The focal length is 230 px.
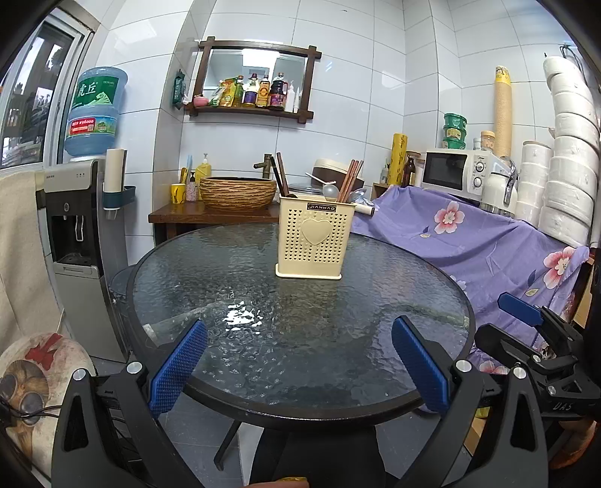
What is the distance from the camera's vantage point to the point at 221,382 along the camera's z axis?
0.659 ft

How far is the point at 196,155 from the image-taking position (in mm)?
1200

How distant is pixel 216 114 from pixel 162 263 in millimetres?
1123

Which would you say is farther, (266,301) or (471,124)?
(471,124)

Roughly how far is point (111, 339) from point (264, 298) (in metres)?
0.97

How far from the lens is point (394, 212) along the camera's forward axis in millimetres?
1123

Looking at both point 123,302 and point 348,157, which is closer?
point 123,302

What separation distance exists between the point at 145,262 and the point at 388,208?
1069mm

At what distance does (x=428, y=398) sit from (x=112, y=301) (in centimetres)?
112.0

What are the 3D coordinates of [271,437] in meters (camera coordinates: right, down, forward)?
(-0.045, 0.291, 0.273)

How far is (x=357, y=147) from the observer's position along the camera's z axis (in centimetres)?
140.3

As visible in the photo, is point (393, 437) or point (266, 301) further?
point (393, 437)

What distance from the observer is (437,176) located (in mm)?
1033

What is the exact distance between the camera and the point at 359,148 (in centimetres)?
141.0

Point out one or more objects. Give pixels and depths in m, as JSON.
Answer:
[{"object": "holder", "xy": [314, 240], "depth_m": 0.433}]

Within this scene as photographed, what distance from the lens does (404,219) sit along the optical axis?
41.92 inches

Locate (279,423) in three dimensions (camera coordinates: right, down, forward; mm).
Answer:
(-19, 157, 169)

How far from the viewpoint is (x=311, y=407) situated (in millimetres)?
188
